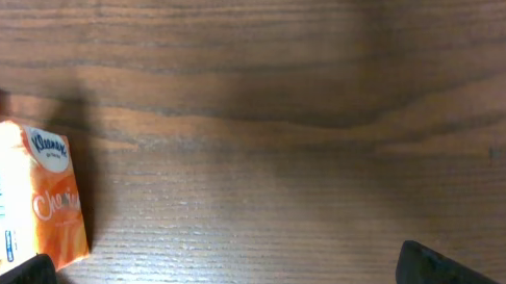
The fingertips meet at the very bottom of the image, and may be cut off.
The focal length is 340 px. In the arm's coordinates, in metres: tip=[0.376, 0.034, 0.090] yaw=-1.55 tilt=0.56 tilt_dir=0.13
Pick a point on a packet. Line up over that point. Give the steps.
Packet: pixel (26, 181)
Where the gripper would land: (231, 238)
Error right in the picture ≈ -0.092 m
Error up in the picture ≈ 0.029 m
Picture right, in the arm's axes = (cos(yaw), sin(yaw)) = (cos(-1.55), sin(-1.55)) = (0.021, -1.000)
Picture up, in the arm's axes = (-sin(yaw), cos(yaw)) = (1.000, 0.021)
Move = error right × picture right + error up × picture up = -0.092 × (0.021, -1.000) + 0.029 × (1.000, 0.021) = (0.027, 0.093) m
Goal = tip + move = (0.376, 0.034) + (0.027, 0.093) = (0.403, 0.127) m
Distance to move = √(0.027² + 0.093²) = 0.097 m
Lined up before moving (within 0.02 m)? 0.097 ≥ 0.02, so no
